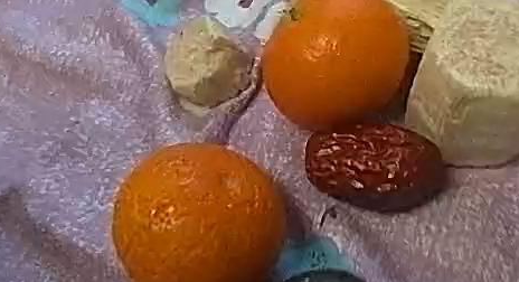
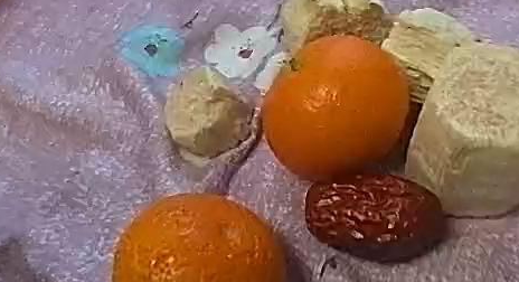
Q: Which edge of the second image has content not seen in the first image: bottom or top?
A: top
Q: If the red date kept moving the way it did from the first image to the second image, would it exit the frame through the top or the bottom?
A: the bottom
